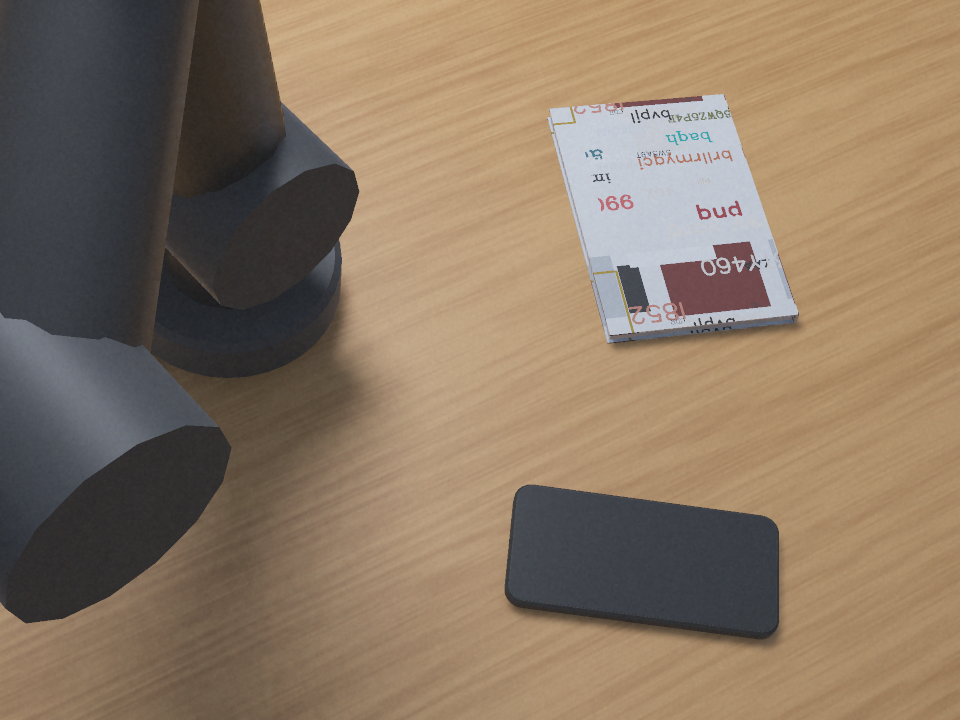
What's the depth to pixel column 340, row 246?
A. 20.4in
B. 11.3in
C. 36.7in
Answer:
C
Estimate how far from the lens pixel column 439, row 381 is.
A. 36.5in
B. 62.0in
Answer:
A
how far is it pixel column 340, row 246 to the phone seen at column 643, row 562
A. 16.7in
B. 28.0in
C. 10.0in
D. 6.0in
Answer:
C
